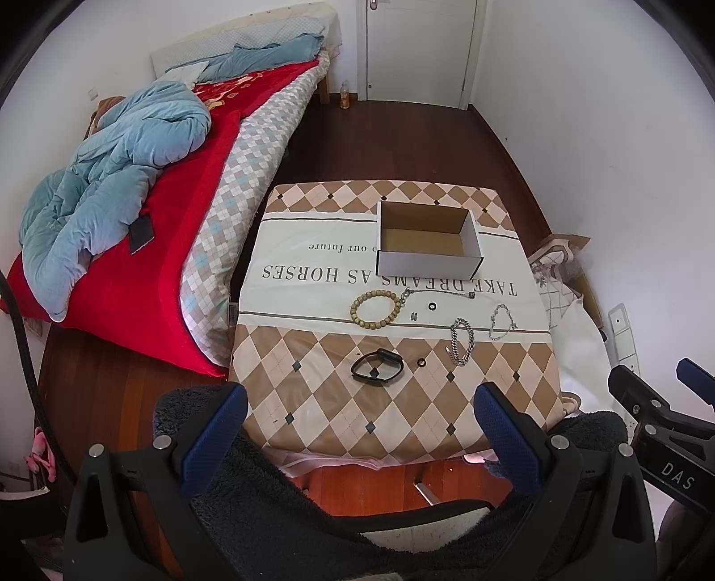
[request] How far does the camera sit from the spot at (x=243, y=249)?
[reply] around 0.616 m
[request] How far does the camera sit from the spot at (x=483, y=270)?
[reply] around 0.499 m
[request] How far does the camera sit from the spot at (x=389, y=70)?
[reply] around 1.587 m
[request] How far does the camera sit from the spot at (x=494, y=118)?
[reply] around 1.451 m
